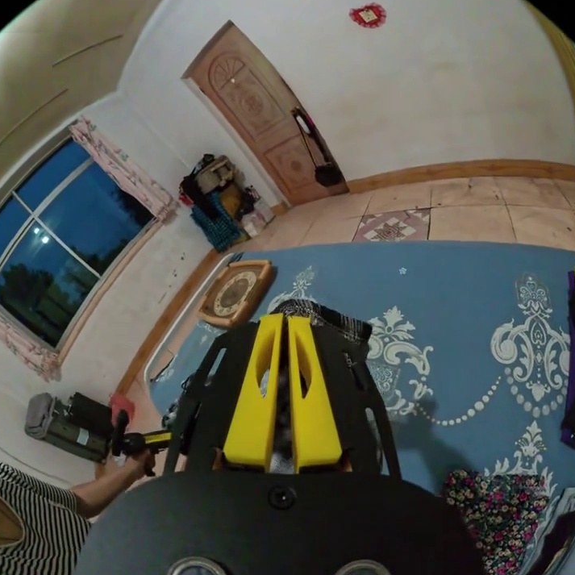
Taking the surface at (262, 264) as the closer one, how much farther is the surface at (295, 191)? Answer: 2.38 metres.
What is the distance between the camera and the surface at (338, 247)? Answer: 1.16 metres.
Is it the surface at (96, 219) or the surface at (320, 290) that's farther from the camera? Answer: The surface at (96, 219).
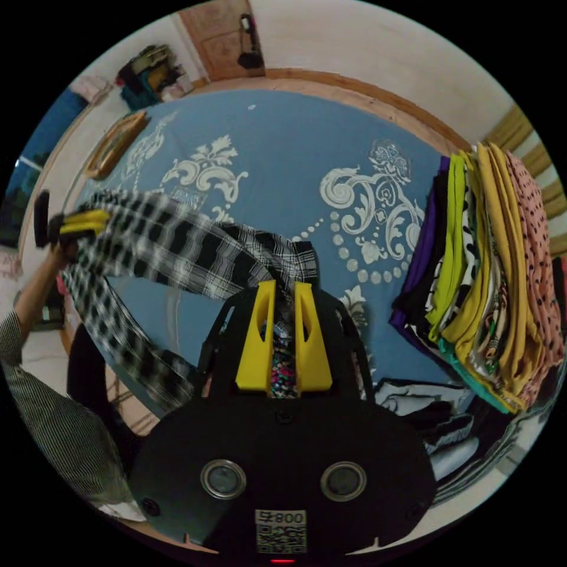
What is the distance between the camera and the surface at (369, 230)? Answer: 0.33 metres.
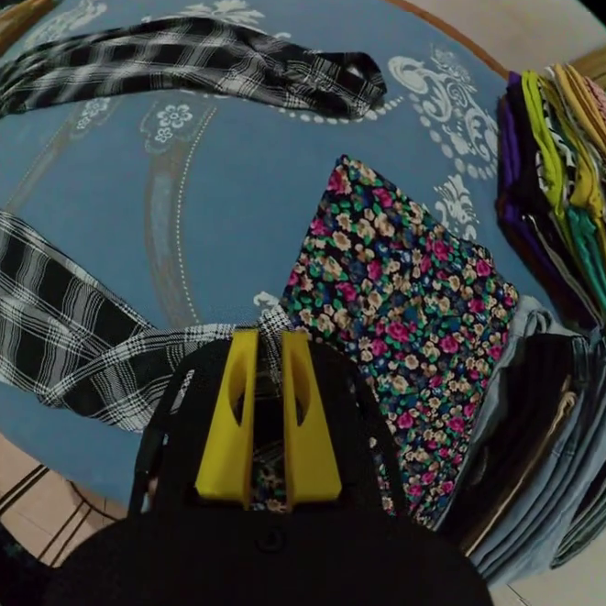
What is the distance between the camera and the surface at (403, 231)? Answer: 0.24 metres.
